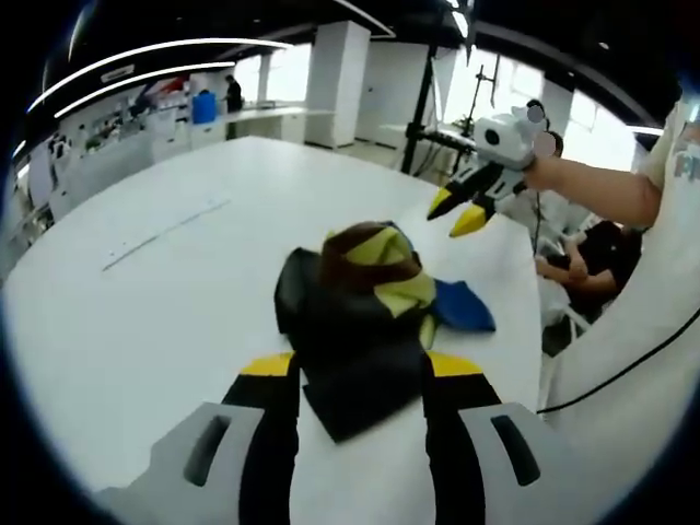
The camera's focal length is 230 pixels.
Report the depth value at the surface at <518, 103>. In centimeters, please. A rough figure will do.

272 centimeters from the camera.

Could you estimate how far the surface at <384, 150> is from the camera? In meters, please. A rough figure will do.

Looks like 4.31 meters.

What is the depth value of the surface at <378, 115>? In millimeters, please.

The depth is 4119 millimeters.

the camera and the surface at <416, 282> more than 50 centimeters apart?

nope

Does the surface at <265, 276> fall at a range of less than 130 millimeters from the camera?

nope

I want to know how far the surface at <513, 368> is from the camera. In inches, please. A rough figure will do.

8 inches.

